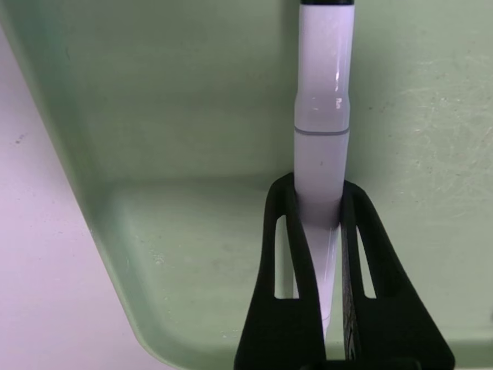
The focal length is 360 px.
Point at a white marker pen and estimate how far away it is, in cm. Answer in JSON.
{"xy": [320, 170], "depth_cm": 10.4}
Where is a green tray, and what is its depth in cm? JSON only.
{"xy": [492, 81], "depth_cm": 10.5}
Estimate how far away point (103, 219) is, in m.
0.129
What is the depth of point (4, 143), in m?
0.119
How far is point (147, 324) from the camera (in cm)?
16.0
